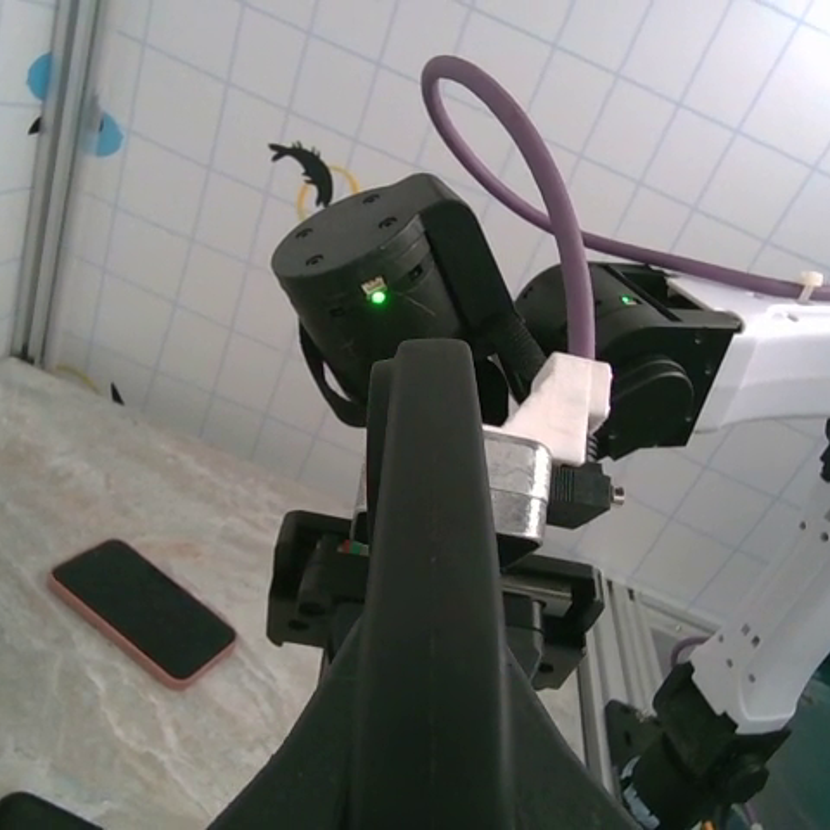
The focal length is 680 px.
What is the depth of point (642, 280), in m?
0.293
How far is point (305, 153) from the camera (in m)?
0.708
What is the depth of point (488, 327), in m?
0.250
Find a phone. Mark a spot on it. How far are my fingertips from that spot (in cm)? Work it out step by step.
Where the fingertips would meet: pixel (422, 651), depth ~ 9.6 cm
Phone: pixel (109, 583), depth ~ 54.3 cm
Ahead = object depth - fingertip depth = 54.3 - 9.6 = 44.7 cm
Right of the fingertips ~ -24.6 cm
Down from the fingertips ~ 10.0 cm
Straight-line distance = sqrt(ahead**2 + right**2 + down**2) = sqrt(44.7**2 + (-24.6)**2 + 10.0**2) = 52.0 cm
